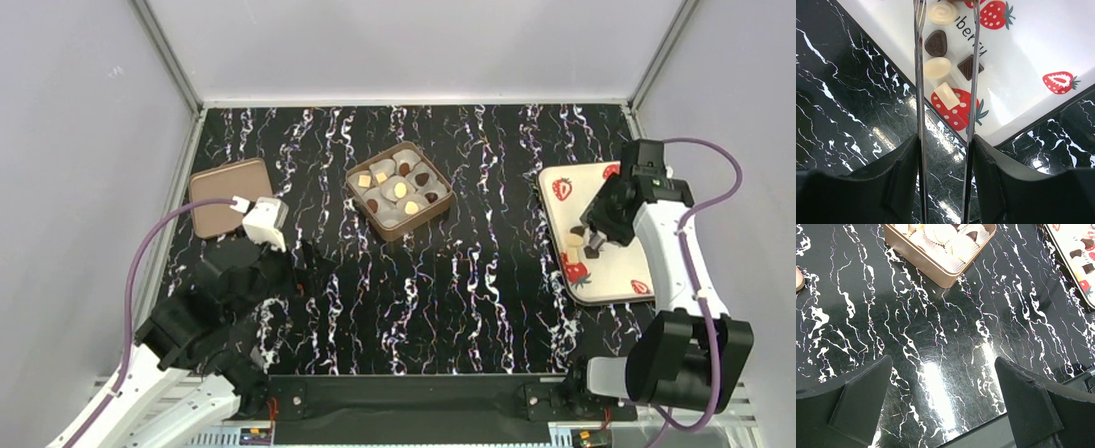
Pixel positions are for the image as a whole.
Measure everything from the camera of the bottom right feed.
**Figure out whether the golden-brown box @ (927, 266) lies left or right of the hand.**
left

**Let me know the depth of the golden-brown box @ (927, 266). Round it.**
14 in

